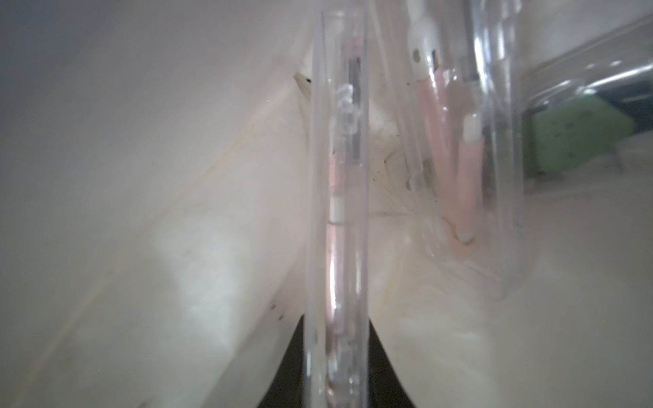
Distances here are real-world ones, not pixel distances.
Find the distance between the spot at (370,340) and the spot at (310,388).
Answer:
The distance is about 24 mm.
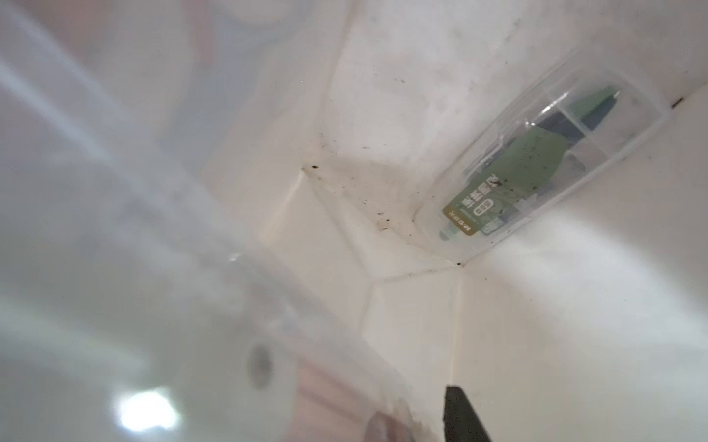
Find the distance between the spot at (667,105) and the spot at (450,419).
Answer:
The distance is about 174 mm.
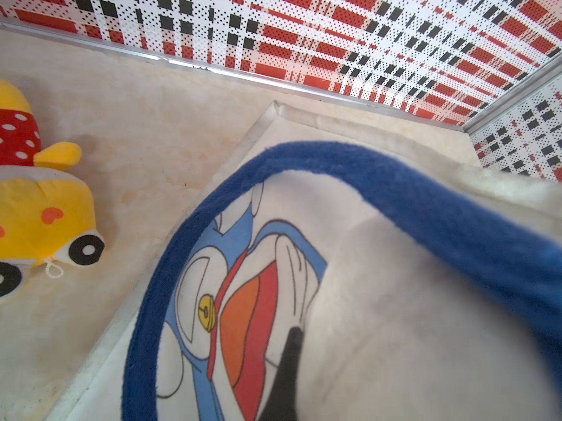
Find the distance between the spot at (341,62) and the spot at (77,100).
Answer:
The distance is about 494 mm.
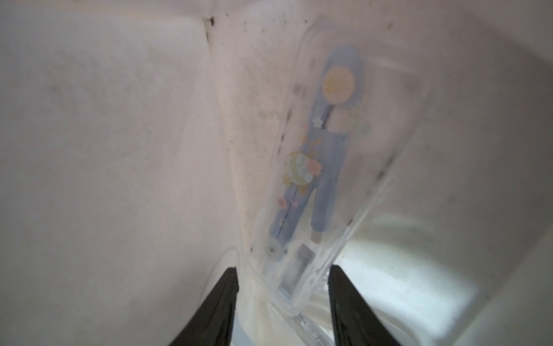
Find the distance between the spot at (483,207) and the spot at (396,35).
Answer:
The distance is about 69 mm.
